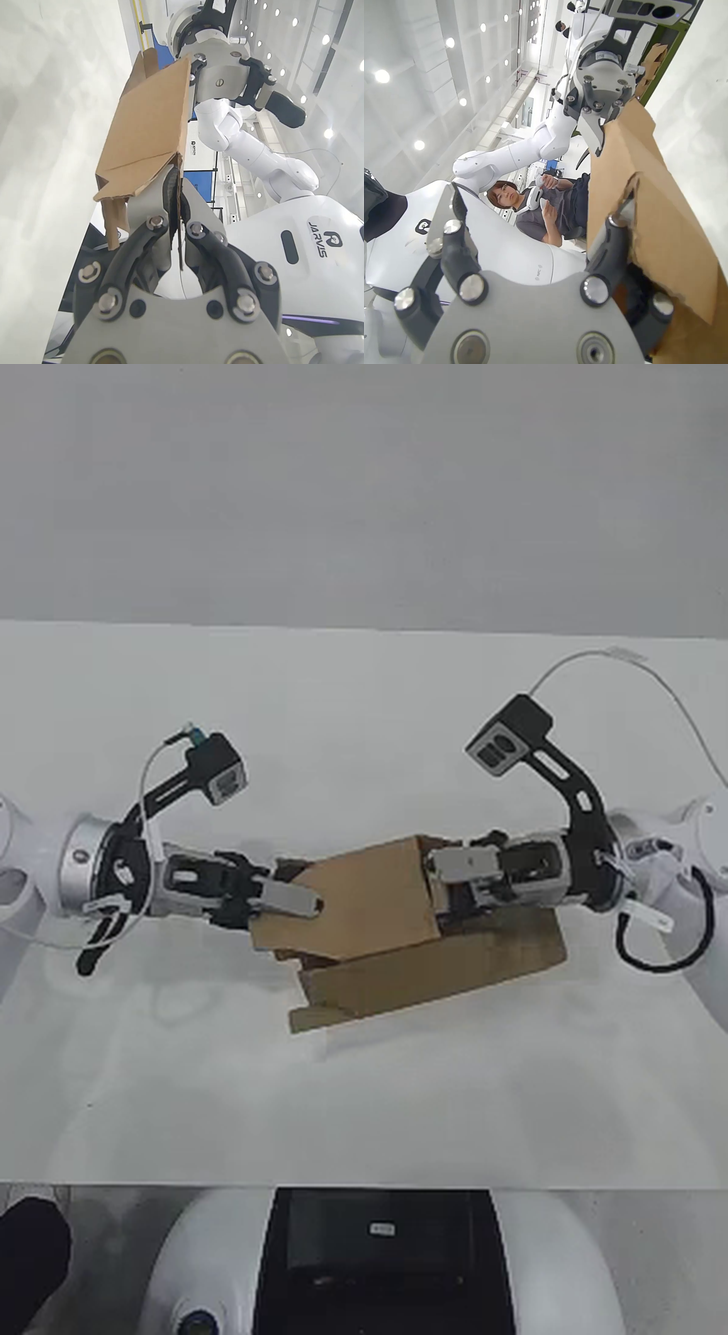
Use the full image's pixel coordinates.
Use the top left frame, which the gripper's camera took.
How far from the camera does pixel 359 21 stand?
112.49 inches

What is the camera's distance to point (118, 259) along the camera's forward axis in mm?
72

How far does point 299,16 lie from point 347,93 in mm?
2426

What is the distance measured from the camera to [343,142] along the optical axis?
365.7cm

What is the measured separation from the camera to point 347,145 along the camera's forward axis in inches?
141.37

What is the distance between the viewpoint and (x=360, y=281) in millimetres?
307

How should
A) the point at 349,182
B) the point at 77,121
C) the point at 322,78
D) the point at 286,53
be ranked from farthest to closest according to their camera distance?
the point at 286,53, the point at 322,78, the point at 349,182, the point at 77,121

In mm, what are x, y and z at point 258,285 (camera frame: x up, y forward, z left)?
(-39, 67, -29)

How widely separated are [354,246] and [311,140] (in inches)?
203.94

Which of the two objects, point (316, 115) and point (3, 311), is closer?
point (3, 311)

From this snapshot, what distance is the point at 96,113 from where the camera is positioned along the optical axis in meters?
0.373

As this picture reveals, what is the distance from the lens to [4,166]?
0.183 m

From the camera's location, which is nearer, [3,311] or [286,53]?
[3,311]

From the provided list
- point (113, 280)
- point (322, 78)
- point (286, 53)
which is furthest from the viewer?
point (286, 53)

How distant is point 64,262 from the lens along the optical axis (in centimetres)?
27.7

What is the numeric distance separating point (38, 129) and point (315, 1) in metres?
6.023

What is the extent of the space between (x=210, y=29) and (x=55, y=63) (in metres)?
0.230

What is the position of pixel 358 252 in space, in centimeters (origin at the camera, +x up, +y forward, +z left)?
(-13.5, 33.0, -33.9)

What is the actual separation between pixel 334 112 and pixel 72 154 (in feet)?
16.827

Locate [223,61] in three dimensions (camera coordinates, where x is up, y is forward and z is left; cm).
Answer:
(11.6, 17.0, -4.0)

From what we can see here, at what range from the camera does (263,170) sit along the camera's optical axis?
557mm

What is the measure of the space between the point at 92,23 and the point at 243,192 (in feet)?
18.197

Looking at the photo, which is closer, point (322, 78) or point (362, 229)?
point (362, 229)
